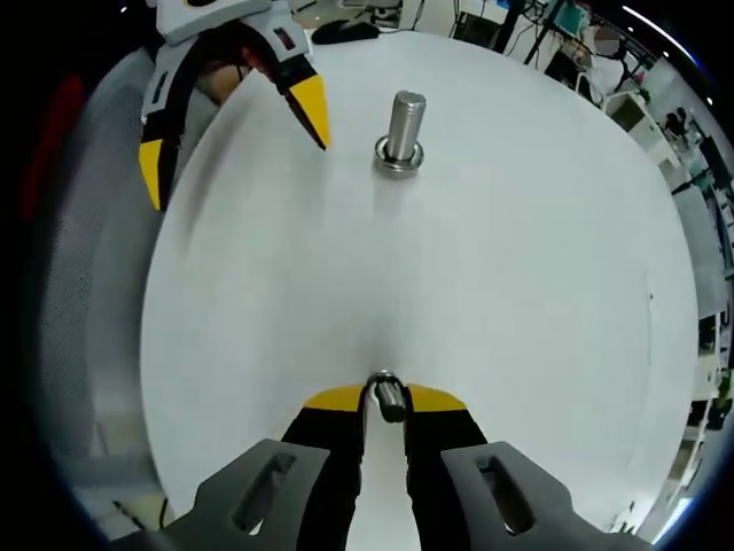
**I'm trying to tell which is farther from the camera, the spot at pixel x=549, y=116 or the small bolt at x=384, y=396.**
The spot at pixel x=549, y=116

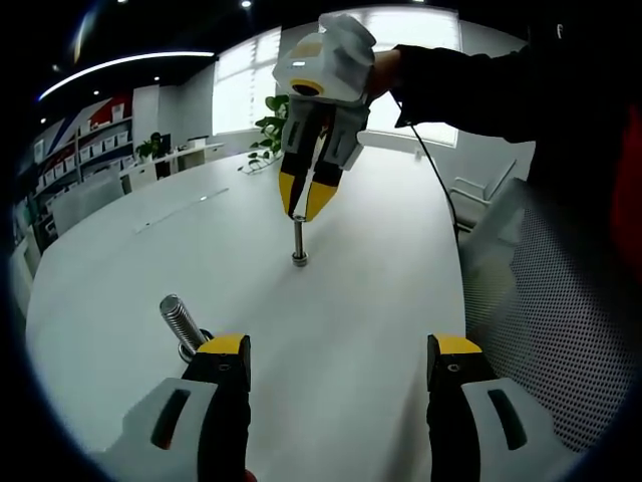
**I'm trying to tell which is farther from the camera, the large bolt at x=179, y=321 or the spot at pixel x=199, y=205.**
The spot at pixel x=199, y=205

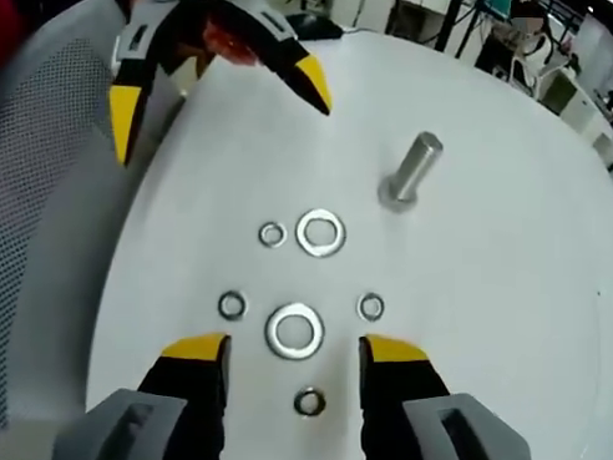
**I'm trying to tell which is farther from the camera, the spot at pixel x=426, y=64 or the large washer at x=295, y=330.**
The spot at pixel x=426, y=64

